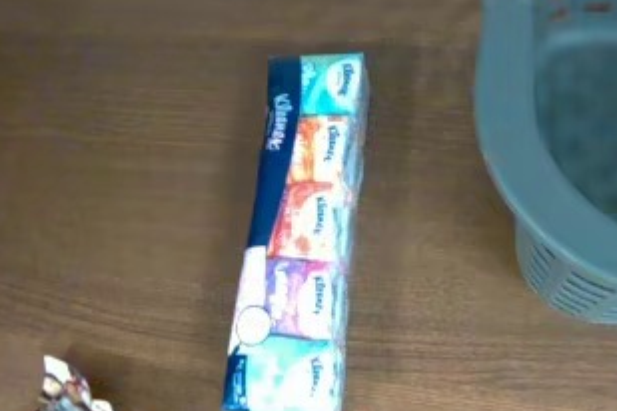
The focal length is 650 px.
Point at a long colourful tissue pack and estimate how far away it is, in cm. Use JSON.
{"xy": [288, 342], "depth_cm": 42.7}
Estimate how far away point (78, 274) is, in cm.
52.9
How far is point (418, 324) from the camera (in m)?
0.480
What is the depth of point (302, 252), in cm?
44.4
